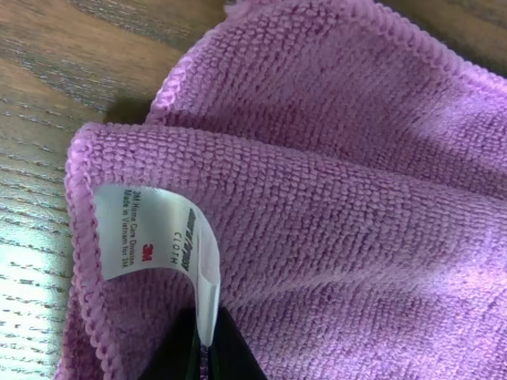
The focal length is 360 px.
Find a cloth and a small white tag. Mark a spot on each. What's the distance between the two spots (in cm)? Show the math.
Cloth: at (355, 151), depth ≈ 9.4 cm
Small white tag: at (156, 234), depth ≈ 8.1 cm
Gap in the image plane ≈ 5.4 cm
Depth gap = 9.4 - 8.1 = 1.3 cm
Distance = √(gap in the image plane² + depth gap²) = √(5.4² + 1.3²) = 5.6 cm
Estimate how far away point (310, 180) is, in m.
0.08
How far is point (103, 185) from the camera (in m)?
0.07
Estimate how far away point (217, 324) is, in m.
0.08
